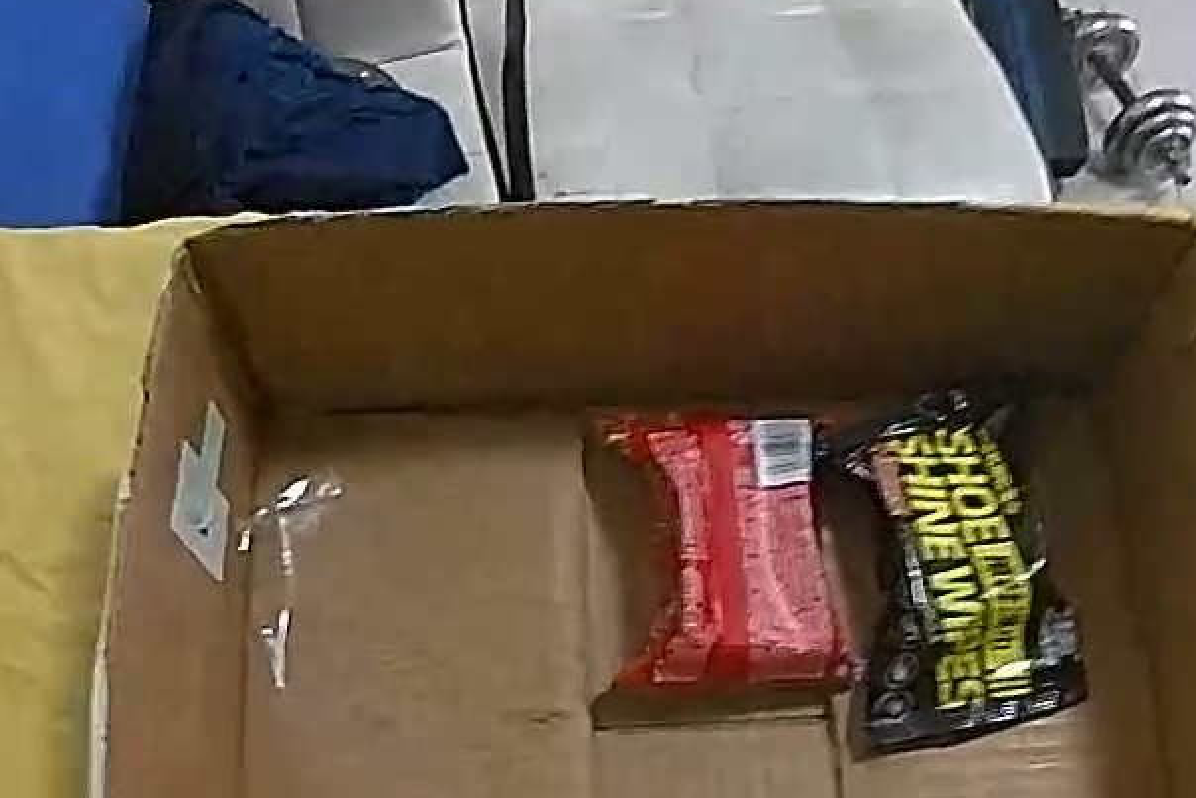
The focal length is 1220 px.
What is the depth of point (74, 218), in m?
0.702
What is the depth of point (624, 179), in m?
0.876
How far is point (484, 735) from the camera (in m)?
0.380
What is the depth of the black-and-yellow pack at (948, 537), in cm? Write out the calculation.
True size ≈ 11.6 cm
Edge pixels: (926, 399), (979, 733)
Size in the image = sqrt((979 - 926)^2 + (733 - 399)^2) = 338 px
Depth = focal length * true size / size in the image = 1220 * 11.6 / 338 = 41.9 cm
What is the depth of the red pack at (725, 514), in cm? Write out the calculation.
True size ≈ 8.9 cm
Edge pixels: (721, 416), (734, 687)
Size in the image = sqrt((734 - 721)^2 + (687 - 416)^2) = 271 px
Depth = focal length * true size / size in the image = 1220 * 8.9 / 271 = 40.1 cm
